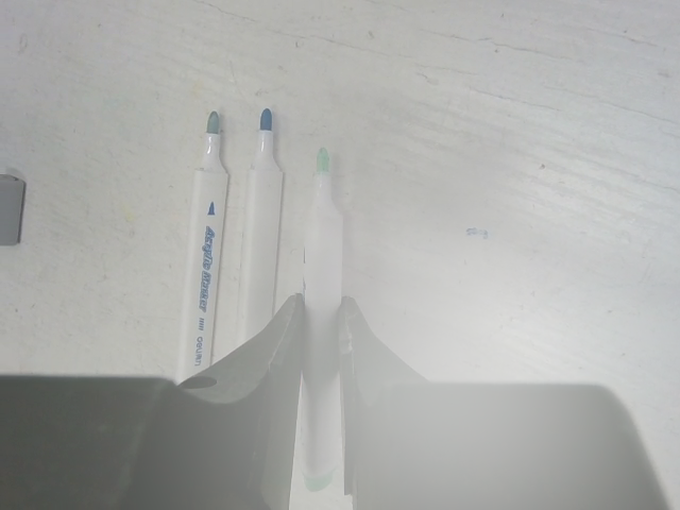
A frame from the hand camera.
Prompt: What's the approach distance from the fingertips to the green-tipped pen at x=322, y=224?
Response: Something like 0.4 inches.

